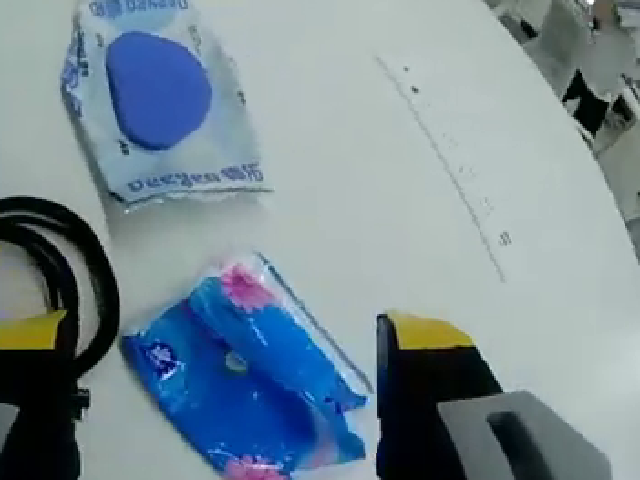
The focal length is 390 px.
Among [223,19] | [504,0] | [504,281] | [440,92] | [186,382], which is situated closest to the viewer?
[186,382]

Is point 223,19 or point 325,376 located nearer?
point 325,376

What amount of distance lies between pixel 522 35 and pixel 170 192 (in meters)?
2.268

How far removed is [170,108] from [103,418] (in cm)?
20.7

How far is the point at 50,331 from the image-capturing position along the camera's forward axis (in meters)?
0.081

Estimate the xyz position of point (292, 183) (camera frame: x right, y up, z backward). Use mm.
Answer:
(-20, 42, -285)

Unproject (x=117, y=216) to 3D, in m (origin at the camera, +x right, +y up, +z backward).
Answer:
(-0.121, 0.011, -0.210)

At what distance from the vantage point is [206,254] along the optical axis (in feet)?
0.760

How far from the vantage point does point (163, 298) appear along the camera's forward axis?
0.685ft

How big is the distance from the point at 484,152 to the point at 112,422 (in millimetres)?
460

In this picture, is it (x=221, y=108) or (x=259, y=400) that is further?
(x=221, y=108)

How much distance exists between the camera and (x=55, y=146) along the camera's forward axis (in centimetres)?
20.0

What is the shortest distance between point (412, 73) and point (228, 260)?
34.0cm

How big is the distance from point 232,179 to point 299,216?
0.059 m

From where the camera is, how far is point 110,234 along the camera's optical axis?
203 millimetres

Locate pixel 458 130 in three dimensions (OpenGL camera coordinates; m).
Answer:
(0.172, 0.120, -0.432)

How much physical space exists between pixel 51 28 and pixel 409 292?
1.202ft

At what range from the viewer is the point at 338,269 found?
0.906ft

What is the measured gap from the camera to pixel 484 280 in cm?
35.3

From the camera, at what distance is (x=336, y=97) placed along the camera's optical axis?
0.347 metres

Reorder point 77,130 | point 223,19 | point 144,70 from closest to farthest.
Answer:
point 77,130 → point 144,70 → point 223,19

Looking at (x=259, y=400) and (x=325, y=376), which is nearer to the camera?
(x=259, y=400)

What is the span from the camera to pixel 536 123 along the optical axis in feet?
1.937
